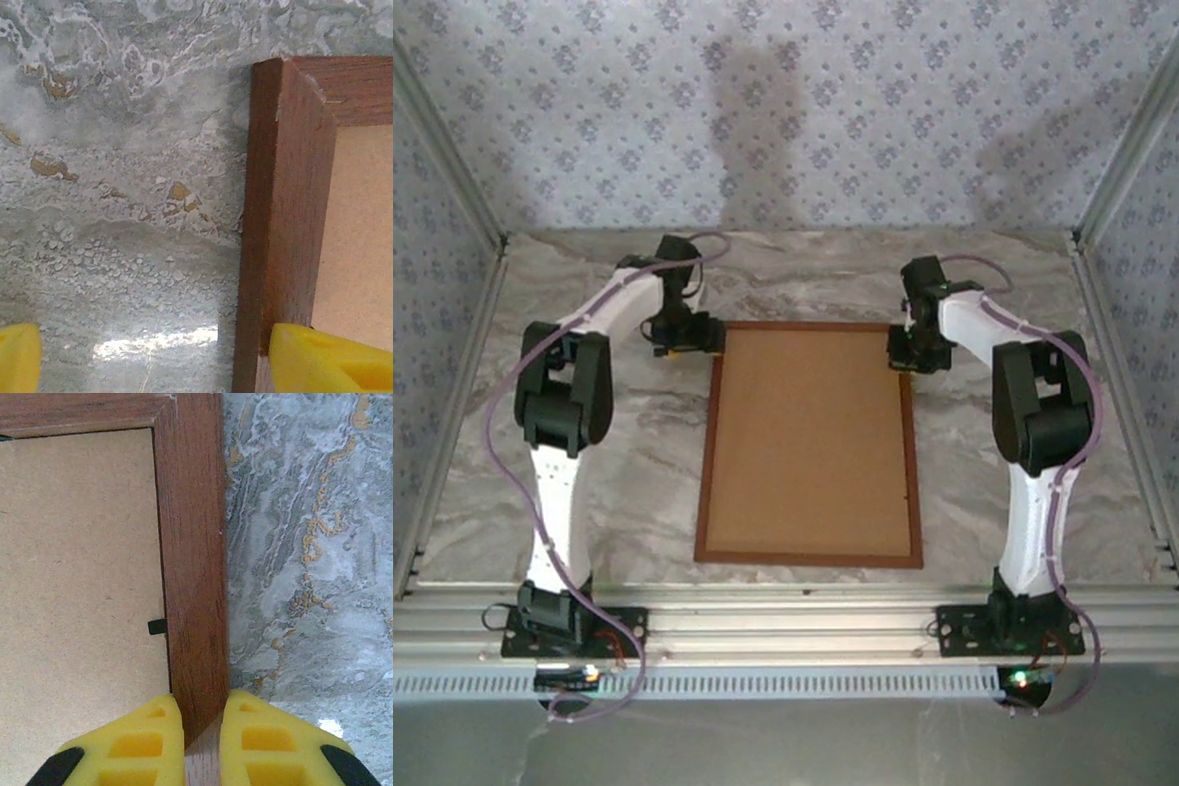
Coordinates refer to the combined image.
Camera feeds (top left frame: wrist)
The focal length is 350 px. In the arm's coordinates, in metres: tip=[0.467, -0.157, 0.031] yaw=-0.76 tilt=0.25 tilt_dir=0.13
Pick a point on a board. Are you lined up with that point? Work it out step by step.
Board: at (381, 239)
Spot straight below the gripper: (149, 321)
Offset right in the image ~ 0.071 m
Offset up in the image ~ 0.023 m
Image right, in the arm's axes = (cos(yaw), sin(yaw)) = (cos(-0.76), sin(-0.76)) = (0.725, -0.689)
Image up, in the arm's axes = (-sin(yaw), cos(yaw)) = (0.689, 0.725)
Move = offset right * image right + offset up * image up = 0.071 * (0.725, -0.689) + 0.023 * (0.689, 0.725) = (0.067, -0.032) m
Target = tip + move = (0.467, -0.157) + (0.067, -0.032) = (0.534, -0.189) m
Length of the move = sqrt(0.067**2 + (-0.032)**2) = 0.074 m
Lined up (within 0.02 m)? 0.074 >= 0.02, so no
